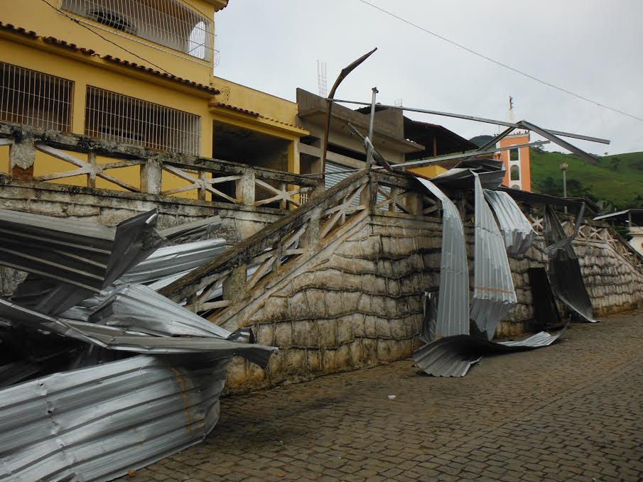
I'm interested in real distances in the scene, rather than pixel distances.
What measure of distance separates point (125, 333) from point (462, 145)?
78.6ft

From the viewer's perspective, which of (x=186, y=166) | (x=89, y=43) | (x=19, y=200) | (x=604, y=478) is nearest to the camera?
(x=604, y=478)

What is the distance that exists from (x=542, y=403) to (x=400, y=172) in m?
4.59

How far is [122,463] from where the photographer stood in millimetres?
3482

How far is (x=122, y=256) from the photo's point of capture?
3.50 meters

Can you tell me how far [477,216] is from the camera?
27.2ft

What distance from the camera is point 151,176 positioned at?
7.04 metres

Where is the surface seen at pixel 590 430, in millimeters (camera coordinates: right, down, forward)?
(2414, 1705, 4367)

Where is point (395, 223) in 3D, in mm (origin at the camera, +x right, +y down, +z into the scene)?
(1284, -309, 8445)

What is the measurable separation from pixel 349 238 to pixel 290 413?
323 cm

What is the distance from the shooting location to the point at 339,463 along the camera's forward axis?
12.3ft

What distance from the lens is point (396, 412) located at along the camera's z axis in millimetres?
5133

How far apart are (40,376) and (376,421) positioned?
3011 mm

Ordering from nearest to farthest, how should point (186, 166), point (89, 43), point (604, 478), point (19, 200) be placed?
point (604, 478) → point (19, 200) → point (186, 166) → point (89, 43)

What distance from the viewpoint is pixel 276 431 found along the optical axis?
453 centimetres

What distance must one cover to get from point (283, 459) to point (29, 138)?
5045 millimetres

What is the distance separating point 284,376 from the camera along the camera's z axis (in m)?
6.29

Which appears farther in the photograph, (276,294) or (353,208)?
(353,208)

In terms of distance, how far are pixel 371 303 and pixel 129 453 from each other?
4743 mm

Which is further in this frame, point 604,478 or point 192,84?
point 192,84

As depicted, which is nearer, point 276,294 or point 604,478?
point 604,478

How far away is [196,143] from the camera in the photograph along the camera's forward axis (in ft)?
41.1

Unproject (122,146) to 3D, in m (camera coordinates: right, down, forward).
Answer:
(-2.80, -1.33, 6.83)
